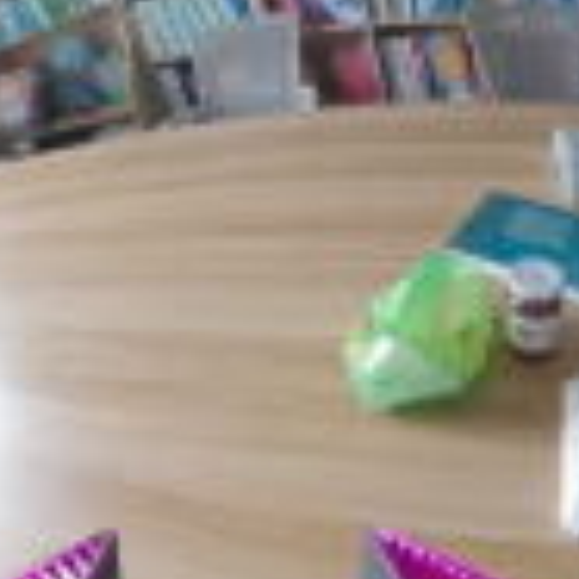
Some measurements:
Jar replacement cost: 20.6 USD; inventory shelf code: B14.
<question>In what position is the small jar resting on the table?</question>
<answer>Standing upright</answer>
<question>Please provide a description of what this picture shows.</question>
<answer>The picture shows a light wooden table bearing a crumpled green bag, a small jar and a teal book, with shelves of books in the background and the tips of a gripper at the bottom edge.</answer>
<question>Is it the case that pixel (171,28) is closer to the camera than the small jar seen at (538,301)?</question>
<answer>nope</answer>
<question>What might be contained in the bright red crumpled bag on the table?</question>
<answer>The crumpled bag on the table is green rather than red, and its contents cannot be determined.</answer>
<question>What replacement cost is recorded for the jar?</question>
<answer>The recorded replacement cost for the jar is 20.6 USD.</answer>
